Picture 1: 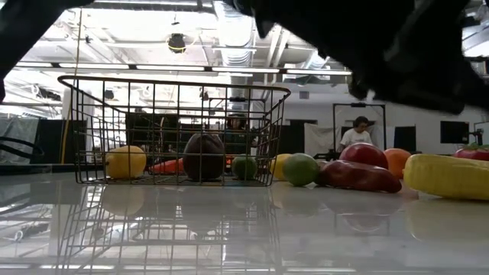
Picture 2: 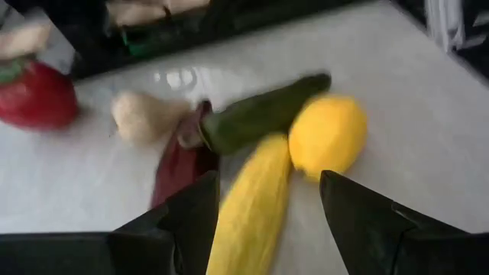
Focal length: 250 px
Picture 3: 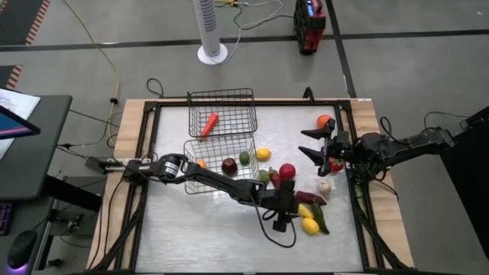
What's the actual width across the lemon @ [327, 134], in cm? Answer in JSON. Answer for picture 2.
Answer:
{"answer_cm": 4.7}
